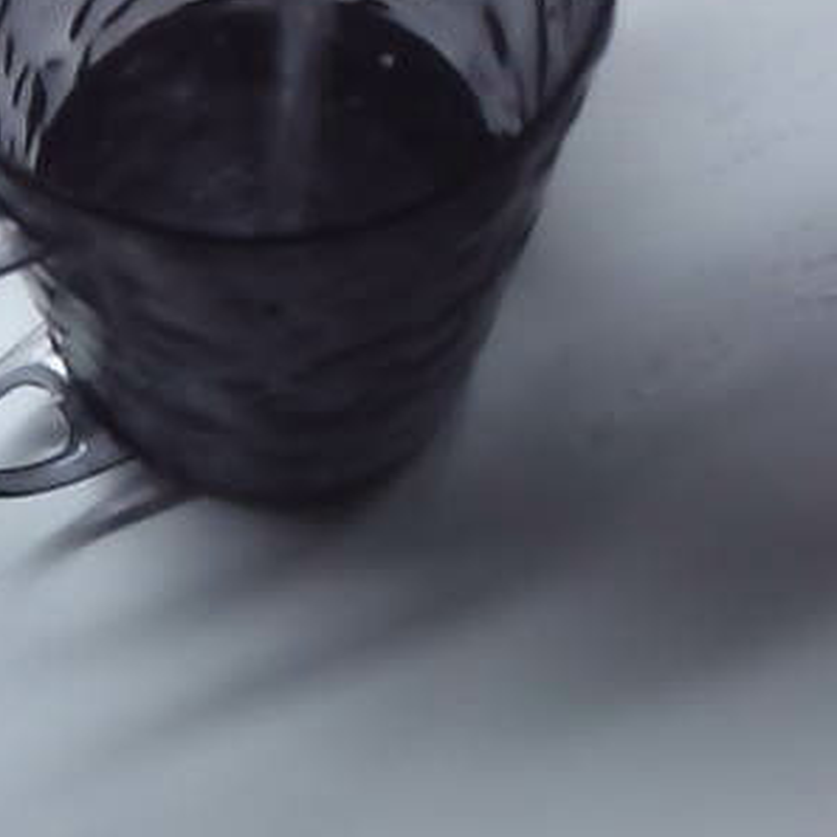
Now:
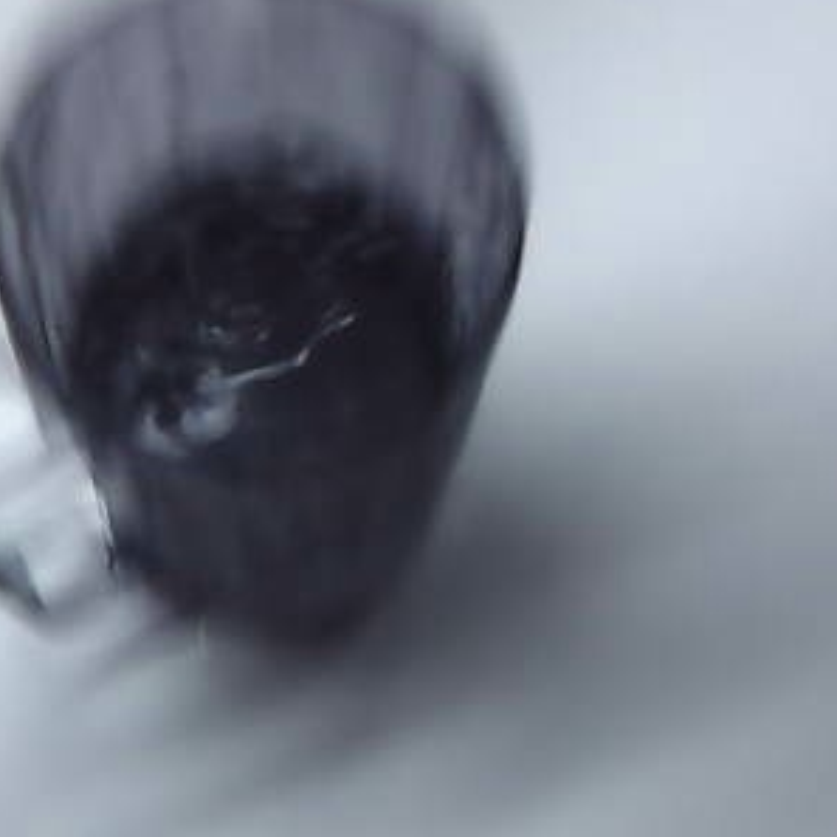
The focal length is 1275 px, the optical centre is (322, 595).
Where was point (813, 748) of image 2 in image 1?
out of view
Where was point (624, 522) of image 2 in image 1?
[695, 383]
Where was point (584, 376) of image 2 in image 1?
[653, 205]
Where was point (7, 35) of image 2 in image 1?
out of view
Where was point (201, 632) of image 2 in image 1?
[185, 509]
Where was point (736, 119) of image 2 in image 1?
out of view
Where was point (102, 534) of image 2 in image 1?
[68, 381]
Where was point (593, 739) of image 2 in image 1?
[650, 641]
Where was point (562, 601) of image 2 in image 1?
[618, 476]
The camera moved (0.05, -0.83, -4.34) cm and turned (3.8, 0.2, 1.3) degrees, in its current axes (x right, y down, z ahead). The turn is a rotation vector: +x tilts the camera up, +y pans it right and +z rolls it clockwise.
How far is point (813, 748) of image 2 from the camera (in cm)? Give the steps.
Same point in image 1: out of view, so can't triangulate
Depth by eye ≈ 26.4 cm
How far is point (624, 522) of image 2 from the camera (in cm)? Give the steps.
Same point in image 1: (695, 383)
Lens distortion: small
With the camera's turn undone = (695, 383) rotated by (-3.8, -0.2, -1.3) degrees = (683, 461)
Parallax in y = 461 - 522 = -61 px
Pixels from centre = 461 - 595 = -134 px
Depth = (focal length × move down - pixels from centre × move ahead) / parallax = (1275 × (-0.83) - (-134) × (-4.34)) / (-61) = (-1058.25 - 581.56) / (-61) = -1639.81 / (-61) = 26.9 cm
